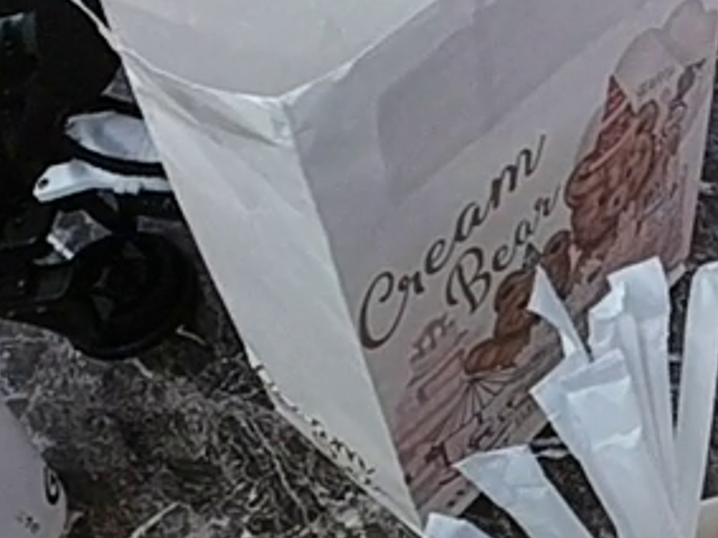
[INFO] d(the surface at [374, 468], the surface at [336, 143]): 19 cm
[INFO] the surface at [374, 468] camera depth: 35 cm
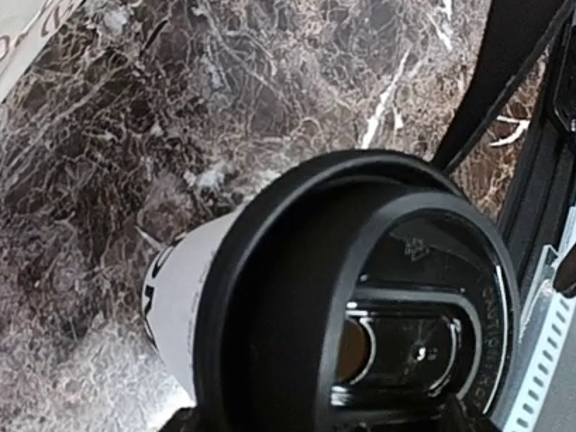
[INFO] d(the surface at [254, 425], the surface at [131, 56]): 16 cm
[INFO] the surface at [254, 425] camera depth: 8 cm
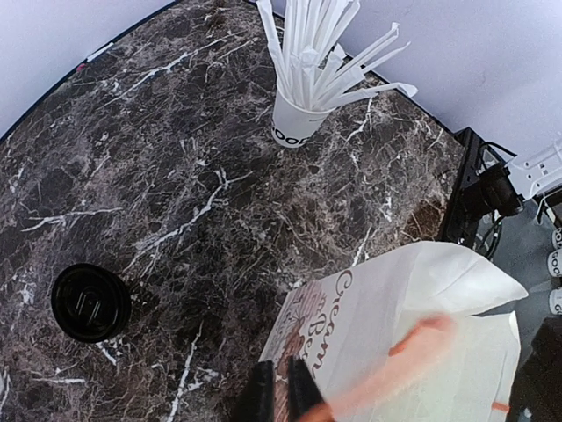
[INFO] d(the surface at [270, 224], the surface at [303, 402]): 35 cm
[INFO] the surface at [81, 182] camera depth: 38 cm
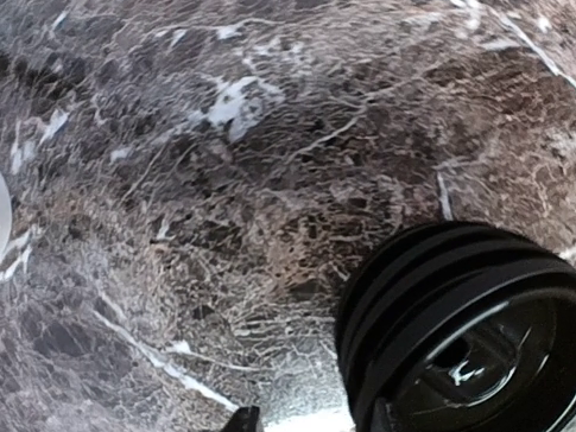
[INFO] d(the surface at [405, 183], the surface at [550, 370]): 10 cm
[INFO] the surface at [302, 259] camera depth: 17 cm
